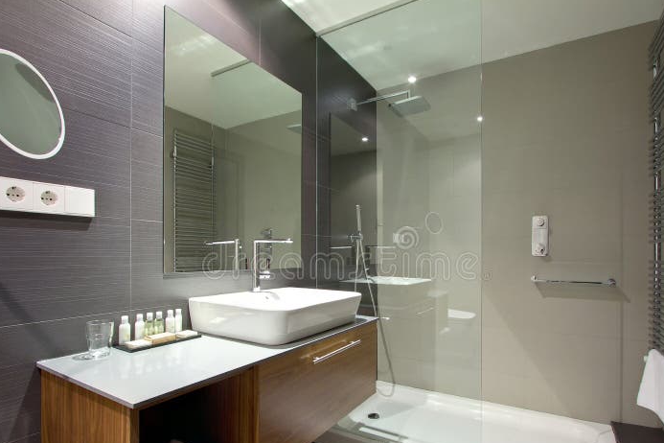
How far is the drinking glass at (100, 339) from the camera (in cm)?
113.2
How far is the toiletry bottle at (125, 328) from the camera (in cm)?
123.3
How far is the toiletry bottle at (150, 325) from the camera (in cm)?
133.3
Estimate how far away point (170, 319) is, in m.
1.39
